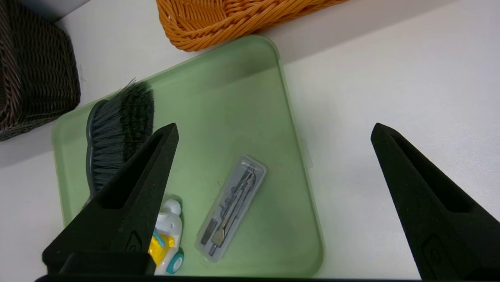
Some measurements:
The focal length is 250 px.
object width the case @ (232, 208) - 3.9 cm
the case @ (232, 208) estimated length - 12.6 cm
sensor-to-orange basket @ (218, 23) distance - 21.0 cm
